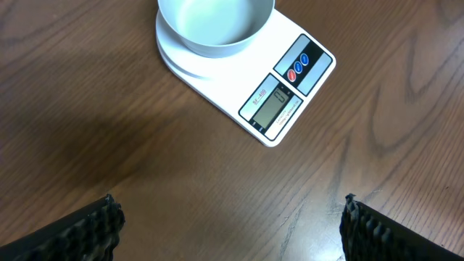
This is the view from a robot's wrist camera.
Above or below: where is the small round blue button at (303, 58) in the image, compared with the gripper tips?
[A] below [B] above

B

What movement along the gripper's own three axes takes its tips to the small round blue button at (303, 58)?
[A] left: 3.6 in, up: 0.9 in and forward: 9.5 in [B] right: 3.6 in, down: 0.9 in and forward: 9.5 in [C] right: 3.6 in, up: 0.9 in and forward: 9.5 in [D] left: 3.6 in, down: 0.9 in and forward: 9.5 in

C

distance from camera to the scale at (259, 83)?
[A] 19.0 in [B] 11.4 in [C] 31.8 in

B

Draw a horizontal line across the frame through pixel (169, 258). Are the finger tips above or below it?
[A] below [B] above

B

